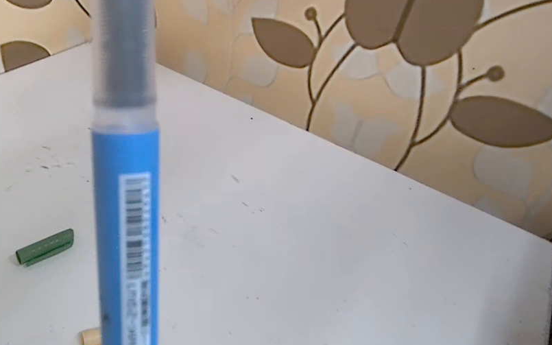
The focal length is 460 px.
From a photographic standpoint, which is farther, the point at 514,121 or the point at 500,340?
the point at 514,121

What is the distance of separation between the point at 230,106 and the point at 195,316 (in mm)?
366

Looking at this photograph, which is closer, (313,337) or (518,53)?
(313,337)

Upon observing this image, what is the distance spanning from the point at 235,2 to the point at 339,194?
1.109 ft

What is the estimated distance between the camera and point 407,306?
478 mm

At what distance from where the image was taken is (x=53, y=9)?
2.278 ft

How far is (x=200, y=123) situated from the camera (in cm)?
63.7

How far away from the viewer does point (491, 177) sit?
69.0 centimetres

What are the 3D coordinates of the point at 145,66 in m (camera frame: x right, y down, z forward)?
(-0.020, -0.015, 0.068)

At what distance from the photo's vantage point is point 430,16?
2.115 feet

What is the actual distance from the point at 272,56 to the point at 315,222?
30.6cm

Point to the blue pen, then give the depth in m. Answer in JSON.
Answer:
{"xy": [127, 261], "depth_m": 0.073}

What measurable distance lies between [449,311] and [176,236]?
0.26 m

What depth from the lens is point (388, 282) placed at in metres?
0.50

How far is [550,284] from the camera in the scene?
56.3 cm

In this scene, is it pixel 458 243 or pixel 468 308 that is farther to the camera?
pixel 458 243

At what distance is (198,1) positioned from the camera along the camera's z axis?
2.497 ft

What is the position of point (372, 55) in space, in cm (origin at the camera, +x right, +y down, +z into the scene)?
(11.7, -14.7, 68.9)
